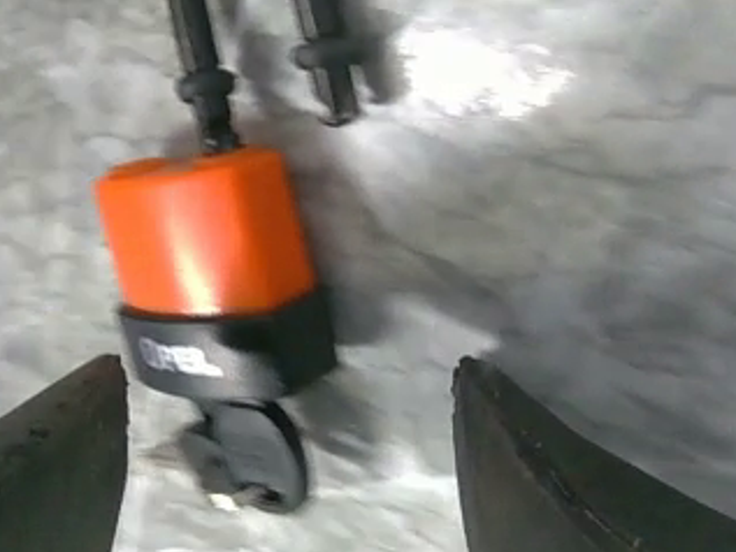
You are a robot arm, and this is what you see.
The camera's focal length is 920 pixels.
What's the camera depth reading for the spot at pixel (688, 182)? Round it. 12 centimetres
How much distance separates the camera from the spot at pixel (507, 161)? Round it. 13 centimetres
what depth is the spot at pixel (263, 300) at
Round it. 16 centimetres
